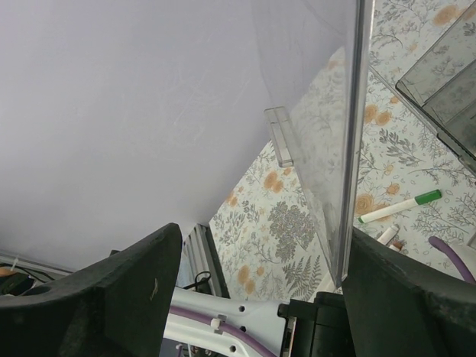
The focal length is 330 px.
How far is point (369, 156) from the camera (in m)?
0.560
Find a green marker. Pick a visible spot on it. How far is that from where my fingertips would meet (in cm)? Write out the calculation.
Where the fingertips would meet: at (257, 228), depth ≈ 14.9 cm
Green marker: at (432, 195), depth ≈ 43.4 cm
Ahead = object depth − fingertip depth = 43.4 − 14.9 = 28.5 cm
Right of the fingertips ≈ 23.0 cm
Down from the fingertips ≈ -0.8 cm
Straight-line distance = √(ahead² + right² + down²) = √(28.5² + 23.0² + (-0.8)²) = 36.6 cm
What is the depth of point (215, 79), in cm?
78.3
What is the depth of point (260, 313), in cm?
29.8
